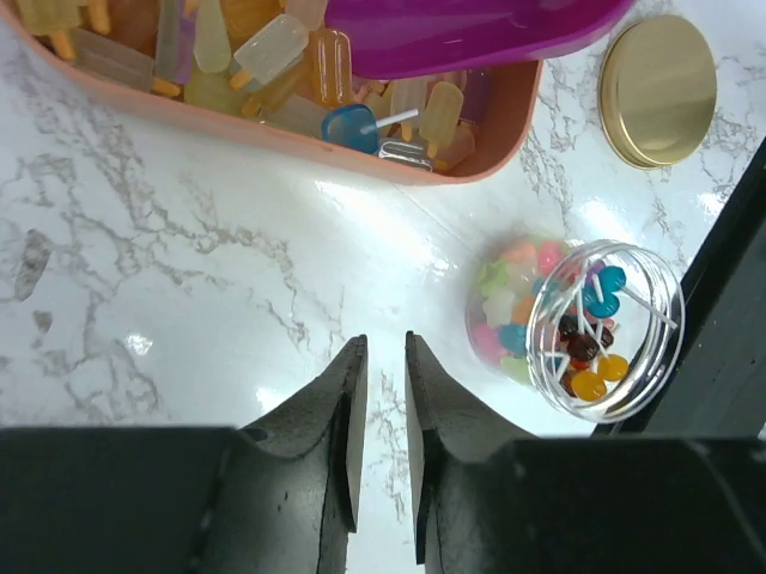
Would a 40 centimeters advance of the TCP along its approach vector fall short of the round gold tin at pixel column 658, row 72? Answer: Nope.
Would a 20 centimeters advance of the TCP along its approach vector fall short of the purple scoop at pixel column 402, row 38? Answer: Nope.
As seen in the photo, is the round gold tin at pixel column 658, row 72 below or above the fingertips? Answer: Above.
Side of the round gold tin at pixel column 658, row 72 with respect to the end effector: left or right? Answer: right
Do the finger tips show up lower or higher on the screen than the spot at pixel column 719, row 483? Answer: Higher.
